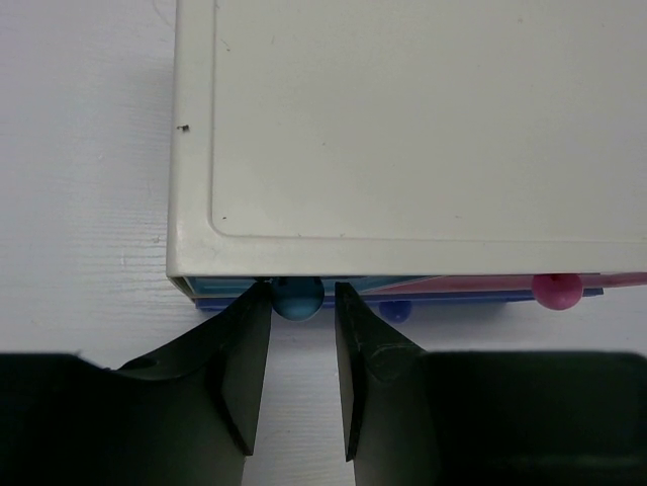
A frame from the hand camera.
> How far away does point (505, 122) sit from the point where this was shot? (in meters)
0.128 m
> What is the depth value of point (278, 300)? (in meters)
0.141 m
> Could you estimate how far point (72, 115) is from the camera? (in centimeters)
24.9 cm
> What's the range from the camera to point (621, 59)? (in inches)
5.8 in
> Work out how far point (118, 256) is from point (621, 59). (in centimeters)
26.3 cm
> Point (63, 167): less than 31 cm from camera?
yep
